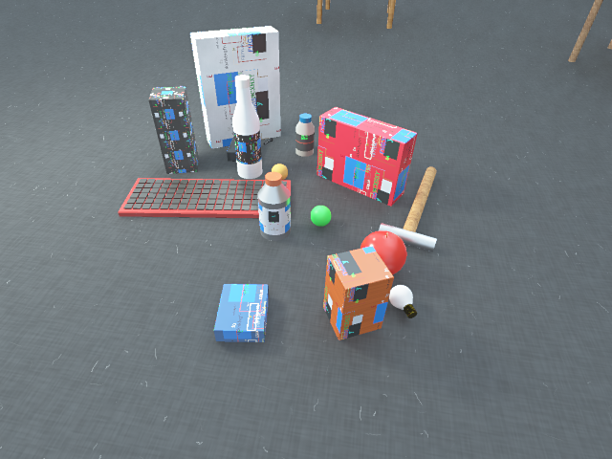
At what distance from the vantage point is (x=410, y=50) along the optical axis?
1.77m

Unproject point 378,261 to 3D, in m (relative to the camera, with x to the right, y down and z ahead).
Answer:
(0.105, 0.046, 0.559)

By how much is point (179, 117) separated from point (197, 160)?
0.14m

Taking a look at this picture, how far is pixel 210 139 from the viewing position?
3.344 ft

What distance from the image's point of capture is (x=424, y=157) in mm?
1031

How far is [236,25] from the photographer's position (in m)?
2.04

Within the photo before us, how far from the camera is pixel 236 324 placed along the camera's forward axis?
0.58 metres

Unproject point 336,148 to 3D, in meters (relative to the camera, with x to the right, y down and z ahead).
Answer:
(0.068, -0.183, 0.872)

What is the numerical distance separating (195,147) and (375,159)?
1.465ft

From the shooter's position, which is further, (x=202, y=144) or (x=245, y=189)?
(x=202, y=144)

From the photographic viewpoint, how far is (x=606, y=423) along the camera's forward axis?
0.51m

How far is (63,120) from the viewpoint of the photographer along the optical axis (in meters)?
1.15

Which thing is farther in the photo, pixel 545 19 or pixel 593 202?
pixel 545 19

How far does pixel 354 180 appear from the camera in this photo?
0.89 metres

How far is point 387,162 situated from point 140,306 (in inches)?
21.52

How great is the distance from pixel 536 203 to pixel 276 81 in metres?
0.69

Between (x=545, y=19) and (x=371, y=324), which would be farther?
(x=545, y=19)

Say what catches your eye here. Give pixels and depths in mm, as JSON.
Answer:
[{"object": "keyboard", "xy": [194, 198], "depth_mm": 840}, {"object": "box", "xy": [242, 313], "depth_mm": 596}, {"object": "bulb", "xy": [403, 300], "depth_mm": 621}, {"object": "bottle", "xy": [247, 132], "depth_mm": 854}]
